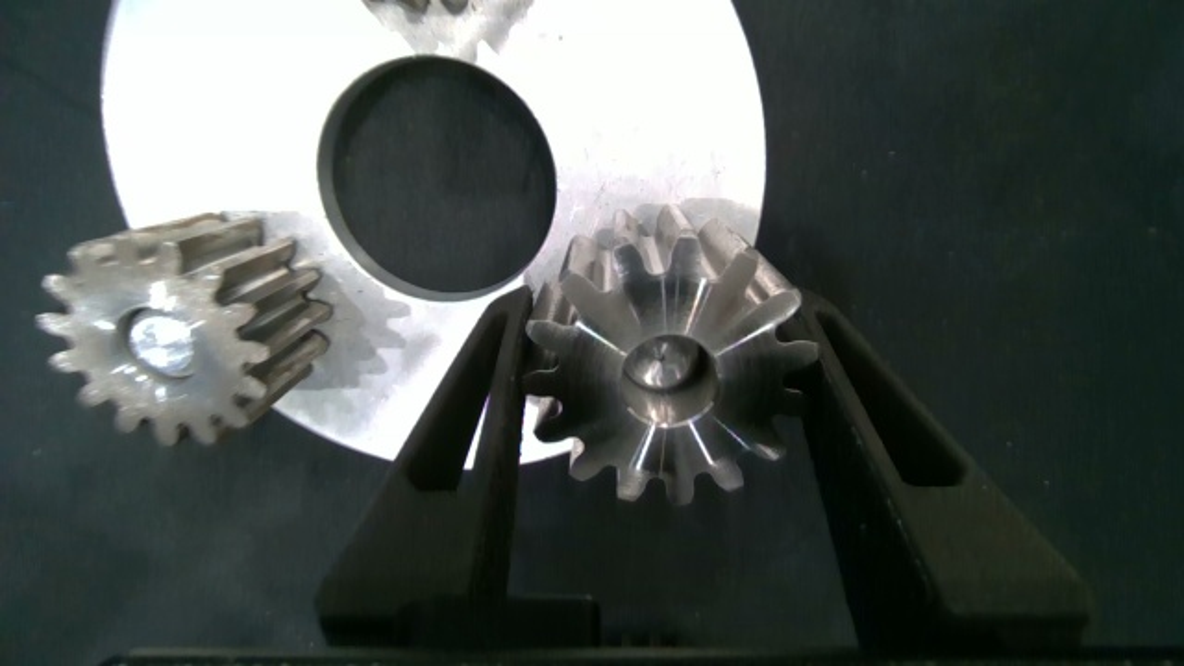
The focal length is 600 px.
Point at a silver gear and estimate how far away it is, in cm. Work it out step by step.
Position in the image: (668, 304)
Endpoints: (618, 487), (716, 223)
Size in the image = sqrt((716 - 618)^2 + (487 - 223)^2) = 282 px
True size: about 5.0 cm
Distance from the camera = focal length * true size / size in the image = 600 * 5.0 / 282 = 10.6 cm
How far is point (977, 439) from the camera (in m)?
0.151
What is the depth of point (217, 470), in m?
0.160
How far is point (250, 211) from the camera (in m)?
0.129
